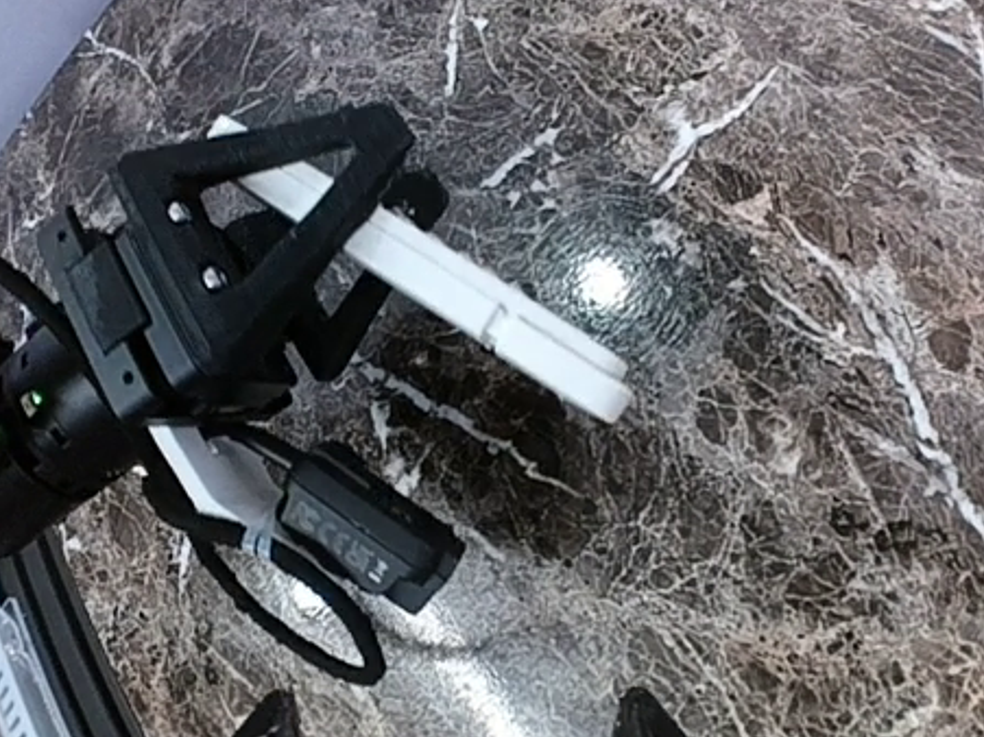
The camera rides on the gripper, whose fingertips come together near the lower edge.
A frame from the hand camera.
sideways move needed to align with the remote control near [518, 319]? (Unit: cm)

1.5 to the right

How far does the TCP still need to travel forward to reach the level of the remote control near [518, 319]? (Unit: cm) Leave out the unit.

10.9

